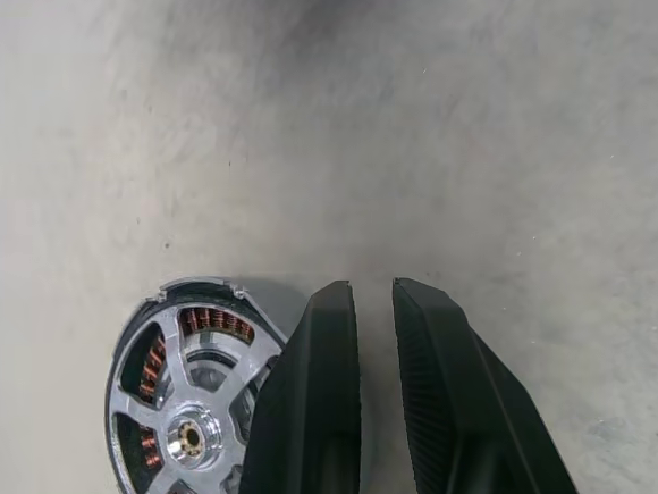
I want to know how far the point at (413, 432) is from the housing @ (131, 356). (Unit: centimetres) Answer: 10.9cm
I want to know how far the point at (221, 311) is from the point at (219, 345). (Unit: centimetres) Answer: 1.0cm
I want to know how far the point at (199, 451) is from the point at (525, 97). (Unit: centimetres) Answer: 13.6cm
